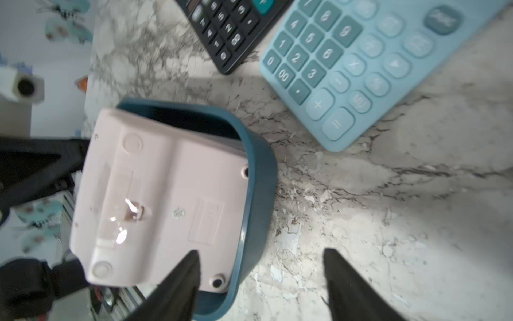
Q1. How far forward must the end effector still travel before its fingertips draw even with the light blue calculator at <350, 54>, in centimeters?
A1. Estimated 9 centimeters.

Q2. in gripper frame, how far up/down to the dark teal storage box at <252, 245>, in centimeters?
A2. The TCP, moving up or down in gripper coordinates to center on the dark teal storage box at <252, 245>, needs to go 3 centimeters down.

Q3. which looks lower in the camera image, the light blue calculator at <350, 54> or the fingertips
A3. The fingertips are lower in the camera image.

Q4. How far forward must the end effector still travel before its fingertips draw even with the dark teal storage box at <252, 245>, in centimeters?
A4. Estimated 4 centimeters.

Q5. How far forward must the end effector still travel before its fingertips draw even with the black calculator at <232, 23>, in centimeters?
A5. Estimated 17 centimeters.

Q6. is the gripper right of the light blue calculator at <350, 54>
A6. nope

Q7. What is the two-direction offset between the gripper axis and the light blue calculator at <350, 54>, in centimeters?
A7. You'd move 7 centimeters to the right and 9 centimeters up.

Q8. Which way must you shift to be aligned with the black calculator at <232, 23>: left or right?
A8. For the black calculator at <232, 23>, it's left.

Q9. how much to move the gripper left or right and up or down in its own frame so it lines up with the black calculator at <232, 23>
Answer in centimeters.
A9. To center the black calculator at <232, 23> on the tool axis, the gripper moves 3 centimeters to the left and 12 centimeters up.

